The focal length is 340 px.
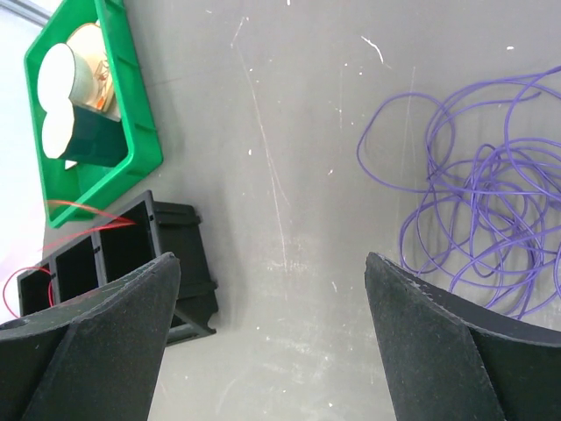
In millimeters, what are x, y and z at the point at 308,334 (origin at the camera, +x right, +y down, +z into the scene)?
(30, 129, 365)

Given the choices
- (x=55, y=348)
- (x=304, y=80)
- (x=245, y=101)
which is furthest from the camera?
(x=245, y=101)

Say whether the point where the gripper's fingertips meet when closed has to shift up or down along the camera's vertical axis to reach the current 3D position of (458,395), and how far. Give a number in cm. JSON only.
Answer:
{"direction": "down", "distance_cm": 1.9}

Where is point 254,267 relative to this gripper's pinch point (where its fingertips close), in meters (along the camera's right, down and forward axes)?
(-0.027, 0.045, 0.261)

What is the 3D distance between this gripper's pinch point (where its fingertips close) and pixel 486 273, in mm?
223

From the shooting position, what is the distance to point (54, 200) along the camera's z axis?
0.58 meters

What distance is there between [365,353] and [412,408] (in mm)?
250

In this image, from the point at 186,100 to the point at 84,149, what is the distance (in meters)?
0.15

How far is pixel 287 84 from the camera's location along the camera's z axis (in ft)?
1.33

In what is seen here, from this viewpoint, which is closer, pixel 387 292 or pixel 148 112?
pixel 387 292

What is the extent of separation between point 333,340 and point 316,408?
0.07 meters

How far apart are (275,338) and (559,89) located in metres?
0.35

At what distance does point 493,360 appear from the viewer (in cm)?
6.2

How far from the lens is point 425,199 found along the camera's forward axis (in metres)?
0.31

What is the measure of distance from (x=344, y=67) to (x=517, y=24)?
6.08 inches

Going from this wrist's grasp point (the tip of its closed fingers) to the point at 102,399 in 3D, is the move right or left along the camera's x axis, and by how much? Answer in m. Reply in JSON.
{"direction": "left", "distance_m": 0.040}

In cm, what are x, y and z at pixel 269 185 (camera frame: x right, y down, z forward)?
(-1.3, -3.3, 40.7)

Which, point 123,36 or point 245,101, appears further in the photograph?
point 123,36

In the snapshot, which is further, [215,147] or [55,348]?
[215,147]

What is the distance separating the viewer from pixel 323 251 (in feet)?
1.19

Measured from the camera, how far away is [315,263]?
36.8cm

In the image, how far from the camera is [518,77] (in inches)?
11.09

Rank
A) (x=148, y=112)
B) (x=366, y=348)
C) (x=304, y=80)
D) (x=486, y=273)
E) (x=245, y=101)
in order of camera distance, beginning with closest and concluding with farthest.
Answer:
1. (x=486, y=273)
2. (x=366, y=348)
3. (x=304, y=80)
4. (x=245, y=101)
5. (x=148, y=112)

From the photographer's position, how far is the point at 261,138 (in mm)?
419

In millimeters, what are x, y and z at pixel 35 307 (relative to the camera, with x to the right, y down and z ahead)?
(-408, 156, 565)

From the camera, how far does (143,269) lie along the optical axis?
119mm

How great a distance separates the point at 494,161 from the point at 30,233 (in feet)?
2.81
